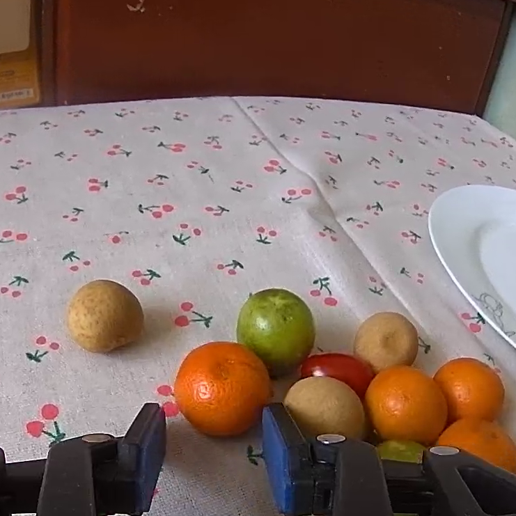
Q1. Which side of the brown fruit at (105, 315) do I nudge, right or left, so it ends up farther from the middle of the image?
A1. Right

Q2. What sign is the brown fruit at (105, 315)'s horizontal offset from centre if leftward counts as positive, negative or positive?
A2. Positive

